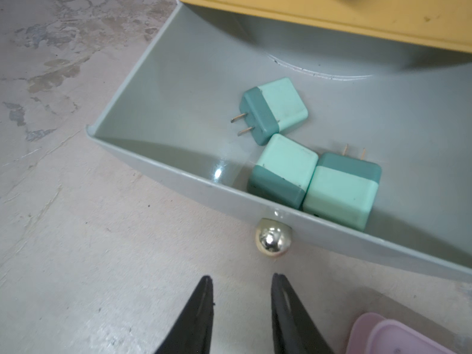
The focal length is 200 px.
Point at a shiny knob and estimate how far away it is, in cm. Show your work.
Pixel: (273, 236)
Edge pixels: (255, 233), (290, 243)
Size in pixels = √((290 − 255)² + (243 − 233)²) = 36 px
Physical size ≈ 2.2 cm
Depth = focal length × physical size / size in pixels = 200 × 2.2 / 36 = 12.2 cm
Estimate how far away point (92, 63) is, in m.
0.250
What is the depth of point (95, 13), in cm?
28.5
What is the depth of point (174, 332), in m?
0.062
